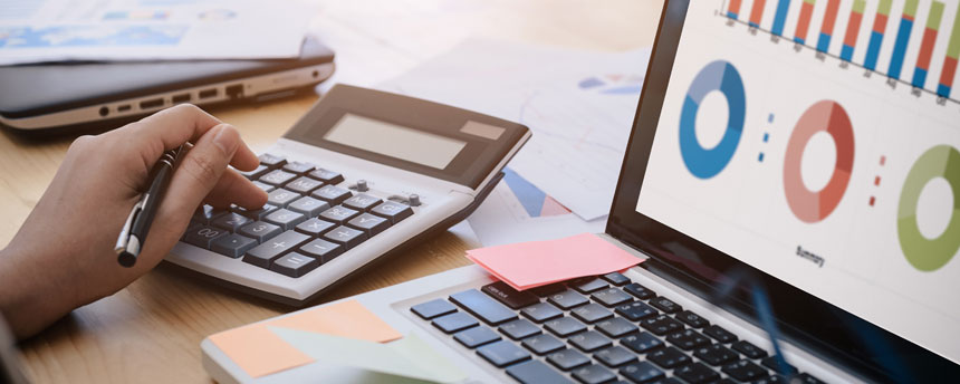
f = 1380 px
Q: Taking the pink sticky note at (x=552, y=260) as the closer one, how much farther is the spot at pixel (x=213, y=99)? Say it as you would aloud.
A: ten inches
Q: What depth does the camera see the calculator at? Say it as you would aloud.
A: twenty-nine inches
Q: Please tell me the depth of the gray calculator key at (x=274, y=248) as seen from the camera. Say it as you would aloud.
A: twenty-seven inches
